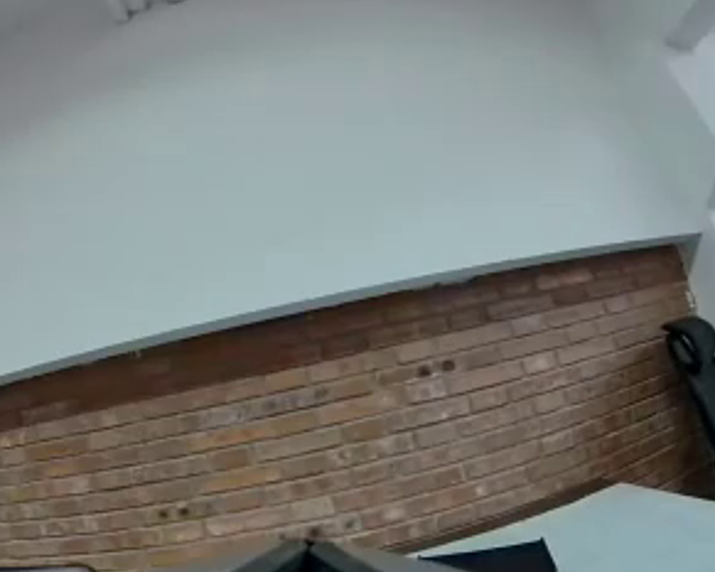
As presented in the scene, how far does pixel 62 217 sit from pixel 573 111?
1.651 m

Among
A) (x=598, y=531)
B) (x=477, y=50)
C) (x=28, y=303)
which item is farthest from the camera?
(x=477, y=50)

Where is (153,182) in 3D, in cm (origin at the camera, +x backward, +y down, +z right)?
(-95.1, -30.7, -55.7)

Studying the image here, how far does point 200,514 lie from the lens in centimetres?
78.8

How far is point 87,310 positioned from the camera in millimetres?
816

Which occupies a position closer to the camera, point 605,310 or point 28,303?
point 28,303

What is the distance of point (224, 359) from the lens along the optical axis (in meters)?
0.936

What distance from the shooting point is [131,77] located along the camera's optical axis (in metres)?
1.083

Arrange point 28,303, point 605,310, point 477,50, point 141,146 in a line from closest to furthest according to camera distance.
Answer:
point 28,303
point 141,146
point 605,310
point 477,50

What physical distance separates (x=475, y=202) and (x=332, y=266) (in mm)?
430

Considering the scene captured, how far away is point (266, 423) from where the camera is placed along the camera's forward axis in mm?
890

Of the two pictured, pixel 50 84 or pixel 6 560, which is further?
pixel 50 84

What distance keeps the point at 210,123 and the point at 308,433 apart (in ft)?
3.042

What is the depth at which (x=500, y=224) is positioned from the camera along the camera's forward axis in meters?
0.993

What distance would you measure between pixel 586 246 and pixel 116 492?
148.9 cm

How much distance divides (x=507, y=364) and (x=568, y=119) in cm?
85.1

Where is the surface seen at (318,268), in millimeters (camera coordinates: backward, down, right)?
(-903, -43, -94)

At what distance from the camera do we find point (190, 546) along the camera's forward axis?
2.472 ft

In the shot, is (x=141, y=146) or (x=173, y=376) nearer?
(x=173, y=376)

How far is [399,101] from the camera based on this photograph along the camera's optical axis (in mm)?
1106

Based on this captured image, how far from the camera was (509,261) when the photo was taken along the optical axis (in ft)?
3.186

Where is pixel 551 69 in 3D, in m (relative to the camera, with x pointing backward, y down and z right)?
(-1.245, -0.805, 0.708)

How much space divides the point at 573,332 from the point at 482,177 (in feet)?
1.736
